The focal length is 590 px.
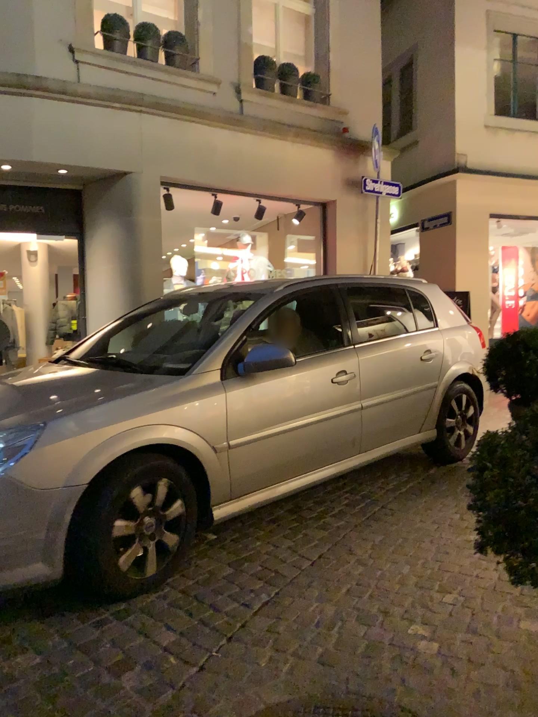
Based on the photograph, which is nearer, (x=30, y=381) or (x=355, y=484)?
(x=30, y=381)

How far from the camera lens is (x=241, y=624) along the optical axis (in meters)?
2.34

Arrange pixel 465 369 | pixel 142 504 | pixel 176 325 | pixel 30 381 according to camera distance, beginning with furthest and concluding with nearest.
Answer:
pixel 465 369
pixel 176 325
pixel 30 381
pixel 142 504

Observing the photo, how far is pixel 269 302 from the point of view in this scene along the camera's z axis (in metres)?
3.35

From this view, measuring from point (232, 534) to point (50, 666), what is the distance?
1.26 m

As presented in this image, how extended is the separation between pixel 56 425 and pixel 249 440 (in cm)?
100

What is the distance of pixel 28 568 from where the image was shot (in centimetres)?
234

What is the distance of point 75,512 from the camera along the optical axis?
243 centimetres

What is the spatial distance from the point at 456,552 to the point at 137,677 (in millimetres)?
1652

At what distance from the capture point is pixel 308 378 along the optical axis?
10.9 feet

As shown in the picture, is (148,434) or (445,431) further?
(445,431)

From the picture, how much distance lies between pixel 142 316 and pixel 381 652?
2550mm

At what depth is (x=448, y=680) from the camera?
1960mm

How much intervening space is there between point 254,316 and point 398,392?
1.25 m

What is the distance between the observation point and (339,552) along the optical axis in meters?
3.00

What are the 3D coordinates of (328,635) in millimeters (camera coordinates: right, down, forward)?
(226, 1077, 2244)

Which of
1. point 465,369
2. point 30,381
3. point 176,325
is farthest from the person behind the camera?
point 465,369

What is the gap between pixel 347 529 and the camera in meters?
3.29

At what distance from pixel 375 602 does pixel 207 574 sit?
788 mm

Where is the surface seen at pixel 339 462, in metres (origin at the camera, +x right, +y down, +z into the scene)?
(0.43, 0.68, 3.61)

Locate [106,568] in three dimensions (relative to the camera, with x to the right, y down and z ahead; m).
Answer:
(-0.68, 0.92, 2.50)

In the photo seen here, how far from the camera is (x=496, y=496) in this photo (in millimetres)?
1351

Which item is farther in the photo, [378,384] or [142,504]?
[378,384]
